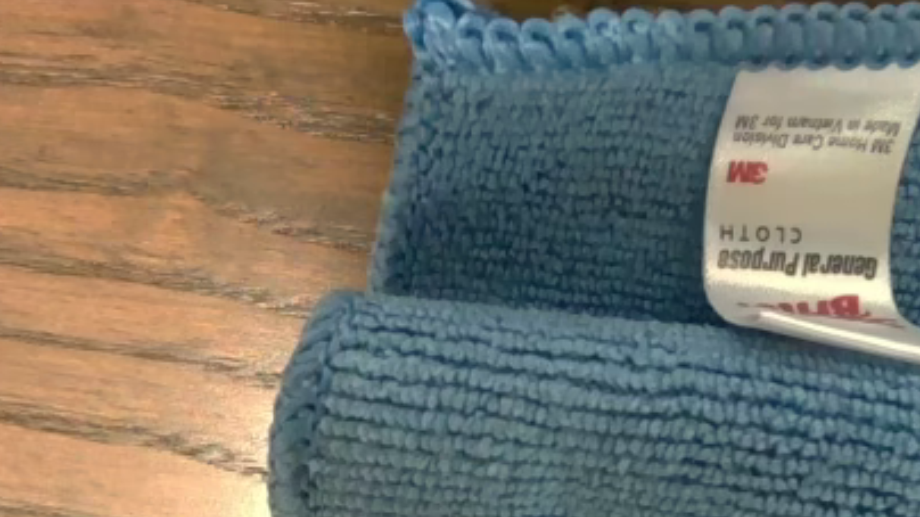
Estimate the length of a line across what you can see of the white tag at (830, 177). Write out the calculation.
True size ≈ 3.0 cm
Edges: (828, 67), (835, 344)
Size in pixels = sqrt((835 - 828)^2 + (344 - 67)^2) = 277 px
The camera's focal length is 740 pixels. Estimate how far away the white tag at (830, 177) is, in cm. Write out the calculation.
Depth = focal length * true size / size in pixels = 740 * 3.0 / 277 = 8.0 cm
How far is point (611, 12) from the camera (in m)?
0.078
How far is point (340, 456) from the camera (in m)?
0.082
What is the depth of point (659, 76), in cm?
7.9
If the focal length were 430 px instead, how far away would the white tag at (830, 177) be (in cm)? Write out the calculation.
Depth = focal length * true size / size in pixels = 430 * 3.0 / 277 = 4.7 cm
